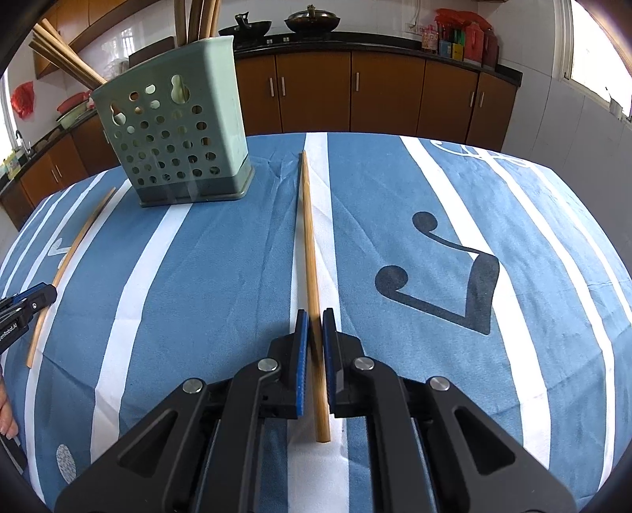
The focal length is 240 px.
[request] What's the camera's distance to the surface at [475, 427]?
[reply] 0.046 meters
[request] What's the distance to the surface at [511, 245] from the camera position?
[reply] 0.164 meters
[request] Find the distance between the surface at [417, 97] and the camera.
[reply] 1.054 meters
[request] Tell me how far into the scene the surface at [353, 399] sits, measured from the camera.
[reply] 0.067 meters
[request] Is the surface at [298, 274] more distant from the camera than 0.3 meters? Reply YES or NO.
[reply] NO
[request] The surface at [472, 93] is how far from the camera?
[reply] 0.981 meters
